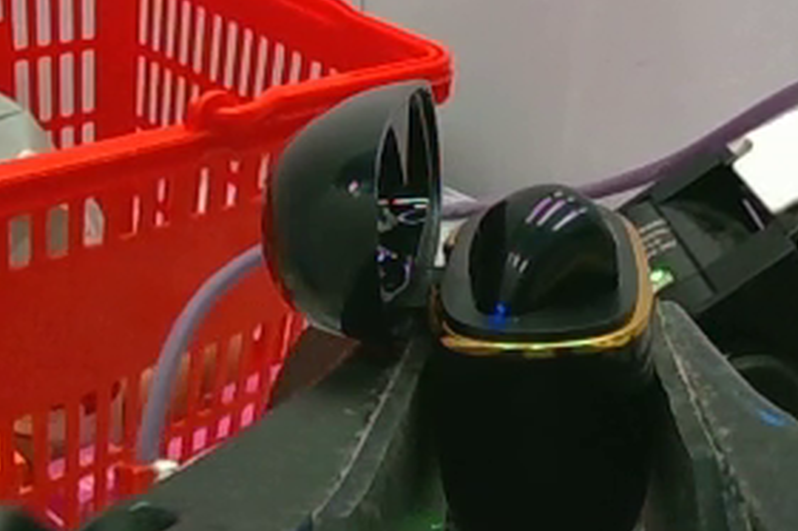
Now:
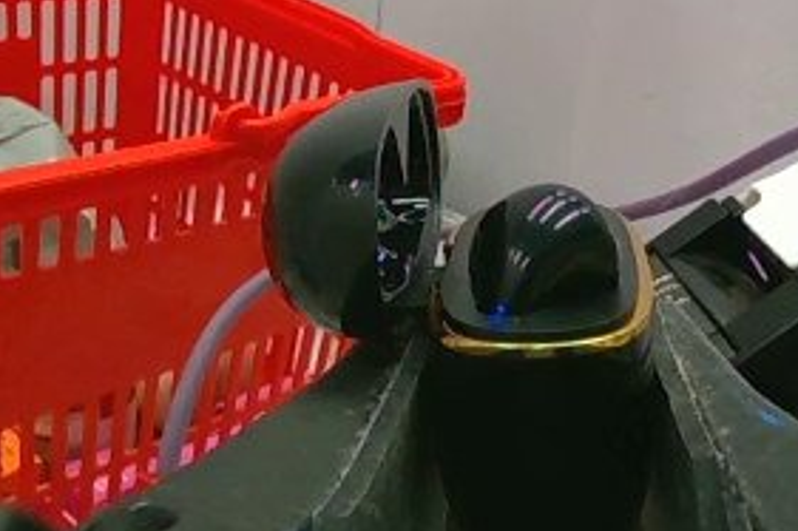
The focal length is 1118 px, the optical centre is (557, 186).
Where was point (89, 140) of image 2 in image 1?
[67, 125]
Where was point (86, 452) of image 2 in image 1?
[70, 451]
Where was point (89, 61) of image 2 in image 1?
[64, 43]
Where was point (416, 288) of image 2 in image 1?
on the gripper
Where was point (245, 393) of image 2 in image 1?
[233, 383]
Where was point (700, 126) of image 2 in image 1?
[693, 94]
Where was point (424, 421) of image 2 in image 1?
on the gripper
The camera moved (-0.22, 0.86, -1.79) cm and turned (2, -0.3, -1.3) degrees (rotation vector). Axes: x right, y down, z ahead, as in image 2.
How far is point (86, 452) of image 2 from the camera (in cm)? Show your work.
Same point in image 1: (70, 451)
Lens distortion: small
With the camera's turn undone = (70, 451) rotated by (-2, 0.3, 1.3) degrees = (66, 481)
Disparity in y = 481 - 452 = 29 px
Pixels from centre = 481 - 186 = 295 px
Depth = (focal length * move down - pixels from centre * move ahead) / disparity = (1118 * 0.86 - 295 * (-1.79)) / 29 = (961.48 - (-528.05)) / 29 = 1489.53 / 29 = 51.4 cm
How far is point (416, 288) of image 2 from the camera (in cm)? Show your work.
Same point in image 1: it moves with the camera, so can't triangulate
Estimated depth: about 11.1 cm
